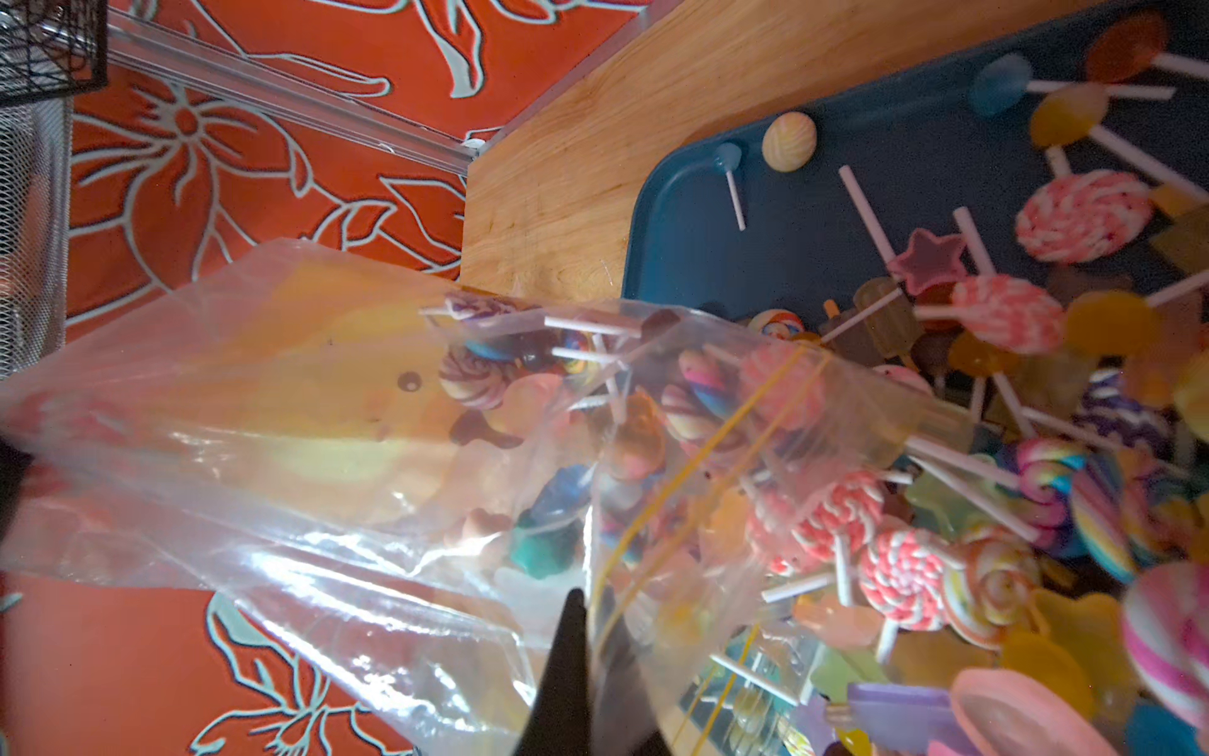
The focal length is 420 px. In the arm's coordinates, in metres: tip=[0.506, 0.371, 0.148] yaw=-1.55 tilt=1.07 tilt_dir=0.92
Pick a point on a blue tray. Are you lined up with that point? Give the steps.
Blue tray: pixel (934, 159)
Going straight down, the gripper lands at: (847, 533)
Offset right in the picture ≈ 0.036 m
Offset up in the picture ≈ 0.125 m
Picture right, in the arm's axes = (cos(yaw), sin(yaw)) = (cos(-1.55), sin(-1.55)) = (0.021, -1.000)
Picture up, in the arm's axes = (-sin(yaw), cos(yaw)) = (1.000, 0.021)
Move = offset right × picture right + offset up × picture up = 0.036 × (0.021, -1.000) + 0.125 × (1.000, 0.021) = (0.126, -0.033) m
New position = tip + move = (0.506, 0.371) + (0.126, -0.033) = (0.632, 0.338) m
Distance to move = √(0.126² + (-0.033)²) = 0.130 m
Lined up (within 0.02 m)? 0.130 ≥ 0.02, so no
